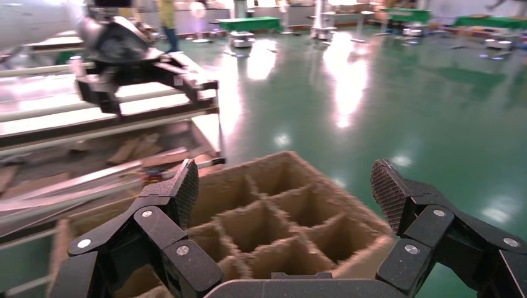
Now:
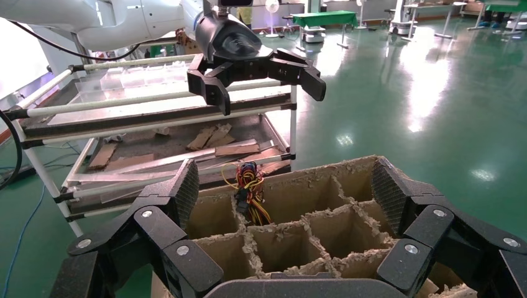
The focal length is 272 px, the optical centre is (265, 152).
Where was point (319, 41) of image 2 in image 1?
[247, 46]
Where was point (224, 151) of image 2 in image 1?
[151, 162]
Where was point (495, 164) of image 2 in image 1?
[408, 151]
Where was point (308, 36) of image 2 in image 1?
[237, 41]
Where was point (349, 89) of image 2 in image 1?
[279, 91]
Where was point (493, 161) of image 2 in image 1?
[406, 148]
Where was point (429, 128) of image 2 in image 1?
[352, 124]
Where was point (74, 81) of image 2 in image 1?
out of view
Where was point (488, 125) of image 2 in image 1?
[398, 117]
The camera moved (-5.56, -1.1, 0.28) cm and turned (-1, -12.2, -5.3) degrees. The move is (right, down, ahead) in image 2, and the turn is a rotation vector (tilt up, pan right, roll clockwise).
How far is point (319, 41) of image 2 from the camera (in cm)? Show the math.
Match in image 1: (247, 46)
Lens distortion: small
With the camera's turn undone = (247, 46) rotated by (1, 12.2, 5.3) degrees = (316, 41)
Shift in x = 316 - 319 = -3 px, too small to triangulate
Depth ≈ 582.3 cm
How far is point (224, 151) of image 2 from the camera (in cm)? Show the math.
Match in image 1: (151, 162)
Lens distortion: small
With the camera's turn undone = (151, 162) rotated by (1, 12.2, 5.3) degrees = (214, 149)
Shift in x = 214 - 224 = -10 px
Pixels from centre = 214 - 265 = -51 px
Depth = (focal length · move right - pixels from centre · move ahead) / shift = (272 · (-5.56) - (-51) · 0.28) / (-10) = (-1512.32 - (-14.28)) / (-10) = -1498.04 / (-10) = 149.8 cm
